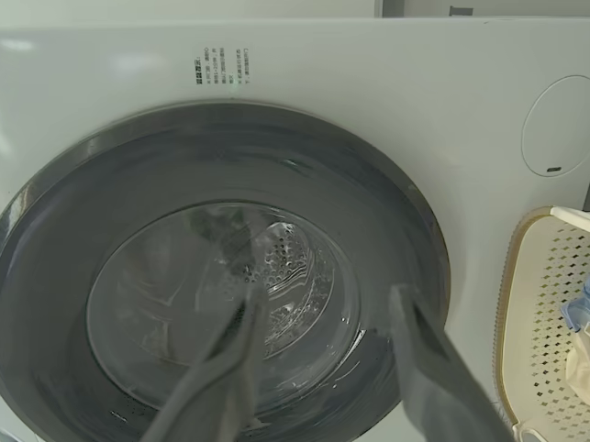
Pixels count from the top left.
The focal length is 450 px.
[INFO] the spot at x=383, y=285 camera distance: 0.489m
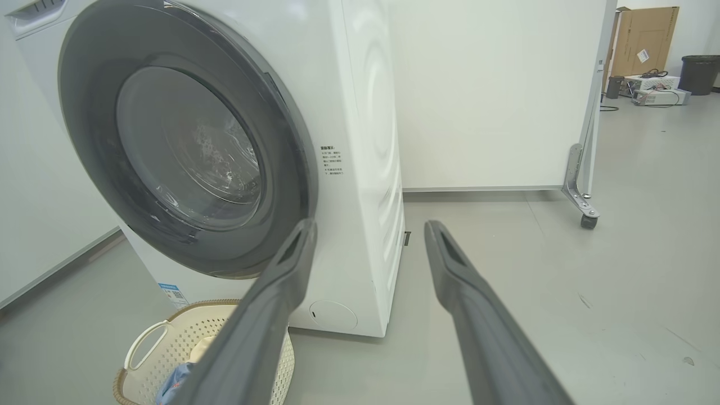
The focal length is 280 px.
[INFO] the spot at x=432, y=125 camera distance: 0.923m
